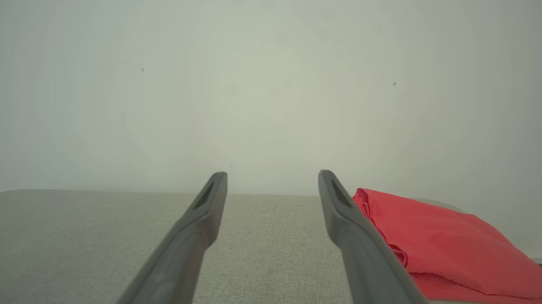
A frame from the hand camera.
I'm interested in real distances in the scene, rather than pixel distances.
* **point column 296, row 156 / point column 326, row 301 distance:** 37.2 centimetres.
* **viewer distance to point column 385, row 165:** 53.4 centimetres.
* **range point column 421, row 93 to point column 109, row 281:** 61.8 centimetres.
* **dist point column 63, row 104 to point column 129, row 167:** 22.8 centimetres.
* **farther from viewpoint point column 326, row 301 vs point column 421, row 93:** Point column 421, row 93.
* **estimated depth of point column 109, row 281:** 25.0 centimetres.
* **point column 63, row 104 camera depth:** 61.7 centimetres.
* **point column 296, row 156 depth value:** 56.1 centimetres.
